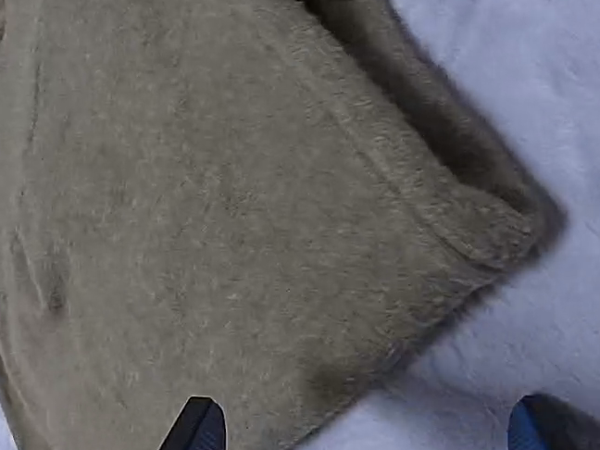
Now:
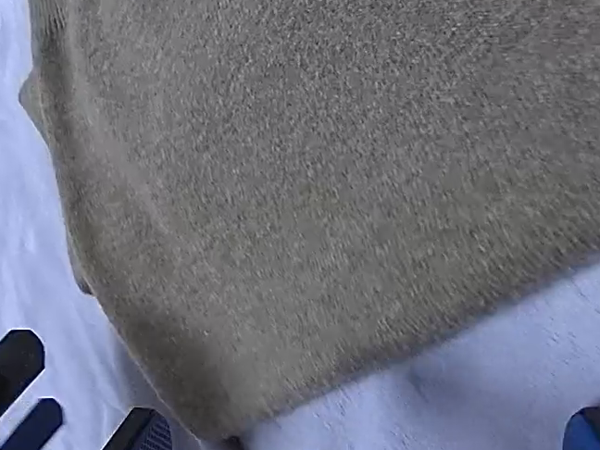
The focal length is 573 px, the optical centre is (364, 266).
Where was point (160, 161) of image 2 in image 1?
[58, 442]
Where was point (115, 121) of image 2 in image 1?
[35, 412]
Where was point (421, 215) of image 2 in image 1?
out of view
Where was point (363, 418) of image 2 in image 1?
out of view
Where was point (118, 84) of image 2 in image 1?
[32, 394]
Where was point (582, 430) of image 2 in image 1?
on the gripper
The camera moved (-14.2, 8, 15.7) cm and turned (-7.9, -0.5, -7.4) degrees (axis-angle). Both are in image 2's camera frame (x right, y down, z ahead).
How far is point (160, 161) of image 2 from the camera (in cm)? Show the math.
In image 1: (58, 442)
Lens distortion: too large to triangulate
Estimated depth ≈ 18.6 cm
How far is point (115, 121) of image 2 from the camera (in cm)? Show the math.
In image 1: (35, 412)
Lens distortion: too large to triangulate
Estimated depth ≈ 20.1 cm
